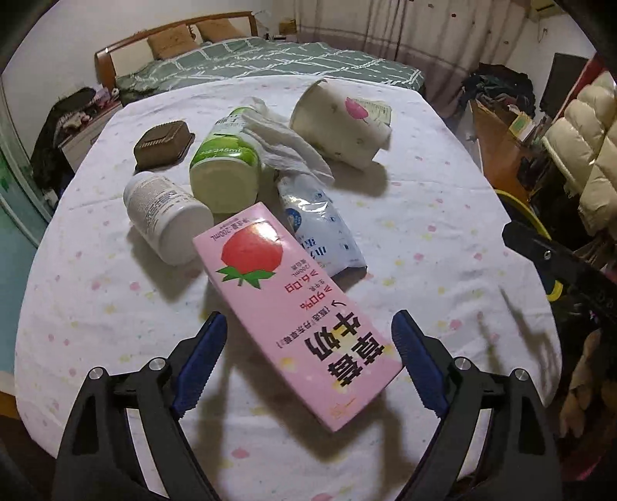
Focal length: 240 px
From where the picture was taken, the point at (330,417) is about 8.1 centimeters away.
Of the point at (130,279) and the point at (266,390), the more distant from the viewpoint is the point at (130,279).
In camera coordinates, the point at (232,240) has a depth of 12.2 centimeters.
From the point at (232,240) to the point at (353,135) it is 14.3 centimeters.
